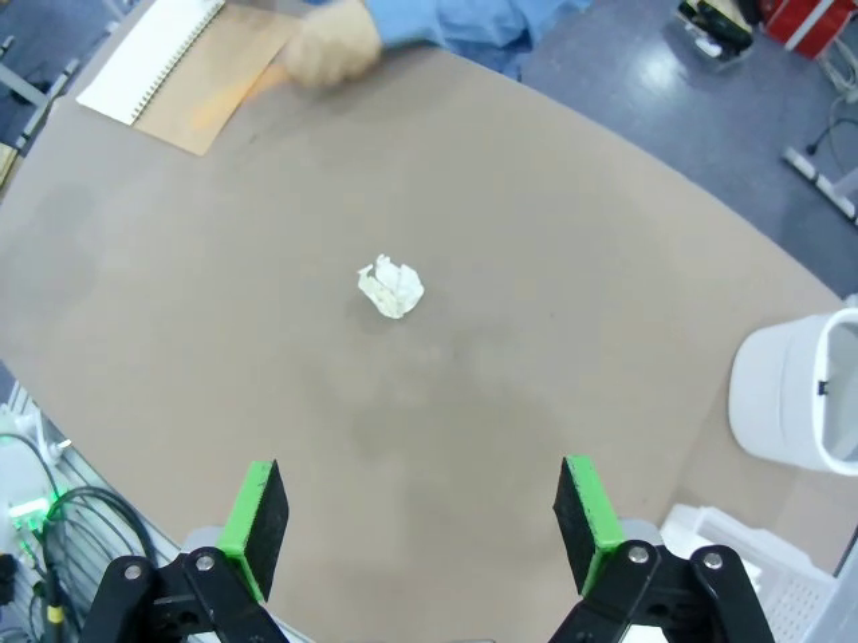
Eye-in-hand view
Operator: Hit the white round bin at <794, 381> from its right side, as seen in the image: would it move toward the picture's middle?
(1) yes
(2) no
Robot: 1
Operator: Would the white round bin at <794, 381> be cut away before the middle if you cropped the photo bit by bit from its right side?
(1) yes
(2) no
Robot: 1
